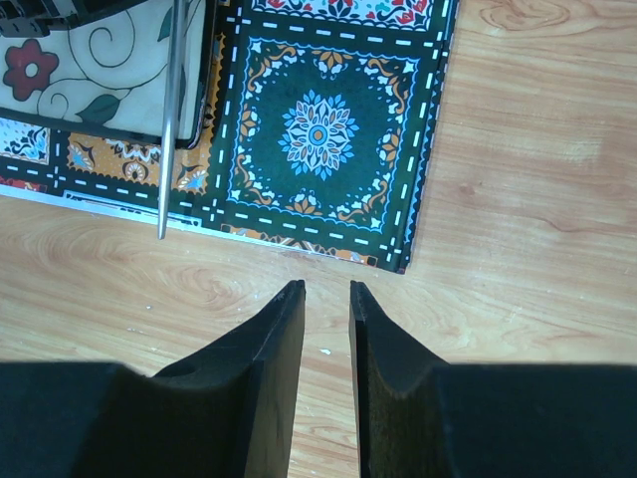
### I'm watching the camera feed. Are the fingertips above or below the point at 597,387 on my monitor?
Above.

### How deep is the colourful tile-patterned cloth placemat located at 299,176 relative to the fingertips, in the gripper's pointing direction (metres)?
Approximately 0.120 metres.

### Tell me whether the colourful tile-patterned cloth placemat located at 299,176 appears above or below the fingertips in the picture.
Above.

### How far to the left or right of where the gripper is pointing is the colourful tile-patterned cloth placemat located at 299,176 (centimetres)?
Left 2.2 centimetres.

